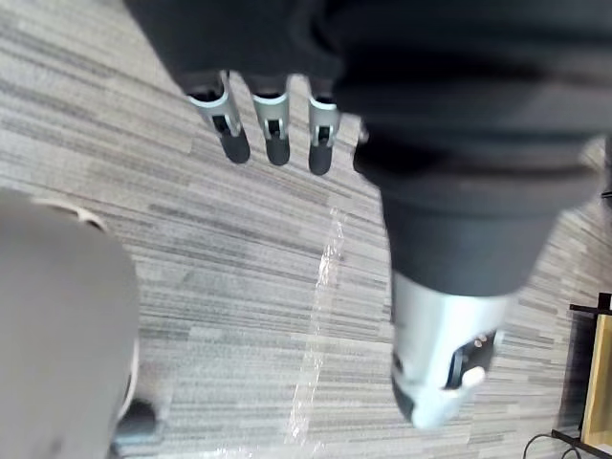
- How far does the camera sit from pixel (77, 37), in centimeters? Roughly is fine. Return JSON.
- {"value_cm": 48}
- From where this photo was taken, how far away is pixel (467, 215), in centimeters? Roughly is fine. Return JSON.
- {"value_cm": 8}
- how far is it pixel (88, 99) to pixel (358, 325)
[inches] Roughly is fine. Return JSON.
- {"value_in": 29}
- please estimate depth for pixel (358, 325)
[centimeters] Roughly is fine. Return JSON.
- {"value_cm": 76}
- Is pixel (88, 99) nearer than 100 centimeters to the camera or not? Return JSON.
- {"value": true}
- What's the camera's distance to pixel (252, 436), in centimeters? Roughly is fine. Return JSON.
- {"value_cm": 65}
